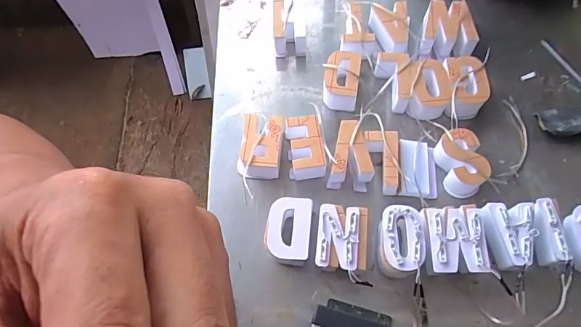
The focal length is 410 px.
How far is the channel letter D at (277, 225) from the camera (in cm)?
56.2
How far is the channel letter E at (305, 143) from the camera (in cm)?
61.0
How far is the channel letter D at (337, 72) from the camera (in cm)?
65.8
